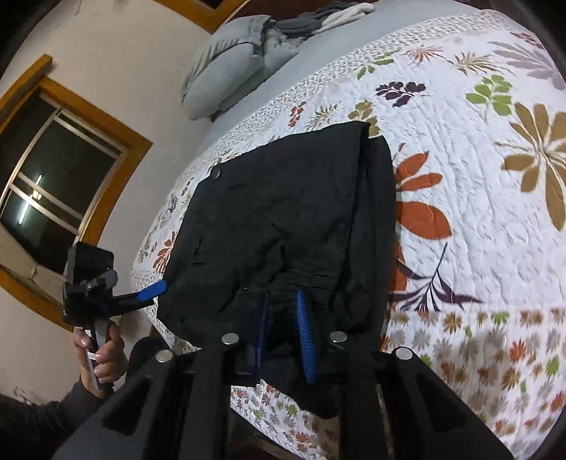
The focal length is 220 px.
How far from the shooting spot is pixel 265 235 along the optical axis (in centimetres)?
17.5

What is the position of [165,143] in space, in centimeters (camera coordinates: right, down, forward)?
(-104.3, -87.3, 159.9)

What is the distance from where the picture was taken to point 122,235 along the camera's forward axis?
1323mm

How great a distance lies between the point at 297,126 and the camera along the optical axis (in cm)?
40.3

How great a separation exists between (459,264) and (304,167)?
141 millimetres

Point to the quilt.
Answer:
(477, 177)

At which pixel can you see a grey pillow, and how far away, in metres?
(226,70), 0.880 metres

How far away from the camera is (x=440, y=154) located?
0.141m

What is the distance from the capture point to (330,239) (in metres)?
0.143

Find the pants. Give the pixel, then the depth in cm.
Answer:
(283,219), 16.8 cm

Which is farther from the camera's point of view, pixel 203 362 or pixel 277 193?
pixel 277 193

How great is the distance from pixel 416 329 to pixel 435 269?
42 mm

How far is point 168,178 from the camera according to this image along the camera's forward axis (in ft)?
5.343

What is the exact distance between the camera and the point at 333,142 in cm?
15.9

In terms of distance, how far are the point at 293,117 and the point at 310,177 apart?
1.224ft

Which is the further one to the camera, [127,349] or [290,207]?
[127,349]

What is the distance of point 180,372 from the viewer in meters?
0.063

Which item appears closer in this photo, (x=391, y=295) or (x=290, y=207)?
(x=391, y=295)

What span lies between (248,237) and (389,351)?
143mm

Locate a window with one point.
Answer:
(52,177)

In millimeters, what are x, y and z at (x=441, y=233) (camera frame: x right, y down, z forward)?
(113, -5, 124)
